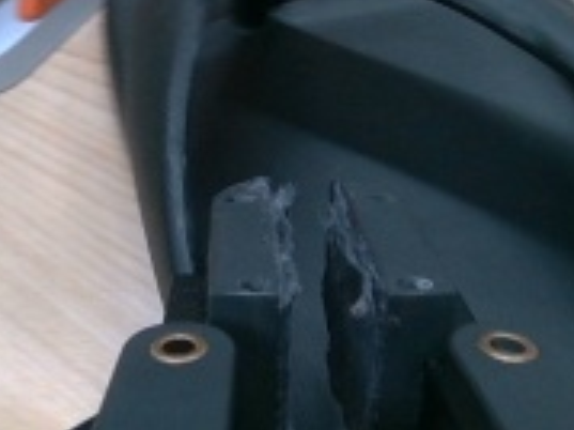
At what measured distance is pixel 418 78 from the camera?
18.8cm

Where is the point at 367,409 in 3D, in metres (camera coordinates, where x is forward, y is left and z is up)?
(0.082, -0.009, -0.023)

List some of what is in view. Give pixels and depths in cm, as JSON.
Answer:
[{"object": "black sandal", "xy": [466, 88], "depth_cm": 18.5}]

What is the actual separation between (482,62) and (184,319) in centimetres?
13.4

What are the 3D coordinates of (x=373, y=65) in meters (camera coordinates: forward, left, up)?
(0.191, -0.023, 0.041)

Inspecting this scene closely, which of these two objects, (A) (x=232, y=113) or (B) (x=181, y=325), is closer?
(B) (x=181, y=325)

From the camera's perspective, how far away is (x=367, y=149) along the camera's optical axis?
0.182 m

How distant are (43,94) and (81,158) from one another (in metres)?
0.030

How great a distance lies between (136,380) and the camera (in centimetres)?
6.6

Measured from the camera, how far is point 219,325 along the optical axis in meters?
0.078

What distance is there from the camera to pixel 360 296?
85mm

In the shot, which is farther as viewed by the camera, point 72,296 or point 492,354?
point 72,296

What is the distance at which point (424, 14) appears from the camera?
0.197 m

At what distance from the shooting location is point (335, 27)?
0.647ft

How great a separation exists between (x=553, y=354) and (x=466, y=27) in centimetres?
14.0

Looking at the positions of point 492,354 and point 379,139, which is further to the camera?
point 379,139

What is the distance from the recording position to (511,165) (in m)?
0.175

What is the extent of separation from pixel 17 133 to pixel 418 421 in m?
0.157
